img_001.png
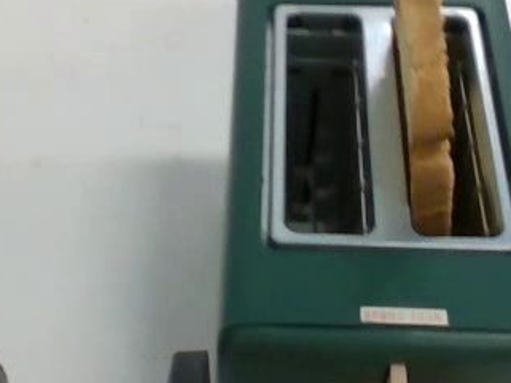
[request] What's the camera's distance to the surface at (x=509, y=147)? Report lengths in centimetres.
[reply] 38.9 centimetres
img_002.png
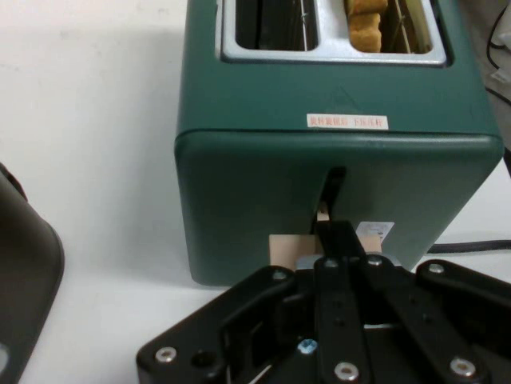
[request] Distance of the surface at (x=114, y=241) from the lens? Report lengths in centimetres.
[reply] 32.1 centimetres
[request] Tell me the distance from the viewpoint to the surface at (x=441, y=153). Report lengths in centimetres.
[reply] 18.1 centimetres
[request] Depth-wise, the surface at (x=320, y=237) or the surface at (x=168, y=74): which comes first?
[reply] the surface at (x=320, y=237)
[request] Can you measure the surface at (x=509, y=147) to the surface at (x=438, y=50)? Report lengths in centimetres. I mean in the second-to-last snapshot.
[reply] 5.9 centimetres
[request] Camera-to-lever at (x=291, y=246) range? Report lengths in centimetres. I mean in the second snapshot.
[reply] 20.6 centimetres
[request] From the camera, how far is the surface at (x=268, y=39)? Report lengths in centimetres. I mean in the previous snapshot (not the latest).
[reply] 43.9 centimetres
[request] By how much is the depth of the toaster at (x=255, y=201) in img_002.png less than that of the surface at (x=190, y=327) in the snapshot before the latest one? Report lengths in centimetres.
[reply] 31.1 centimetres
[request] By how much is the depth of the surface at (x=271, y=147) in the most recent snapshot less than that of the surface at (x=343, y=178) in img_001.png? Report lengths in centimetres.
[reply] 28.5 centimetres
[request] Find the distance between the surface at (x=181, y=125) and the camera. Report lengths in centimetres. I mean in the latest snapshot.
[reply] 18.0 centimetres
